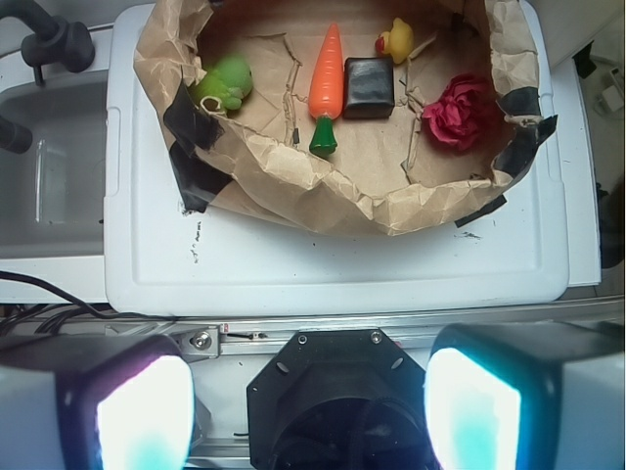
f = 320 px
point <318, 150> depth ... 27 centimetres
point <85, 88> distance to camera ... 30 centimetres
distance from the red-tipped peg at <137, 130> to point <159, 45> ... not in the image
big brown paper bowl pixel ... <323, 190>
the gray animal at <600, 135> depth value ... not in view
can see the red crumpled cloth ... yes
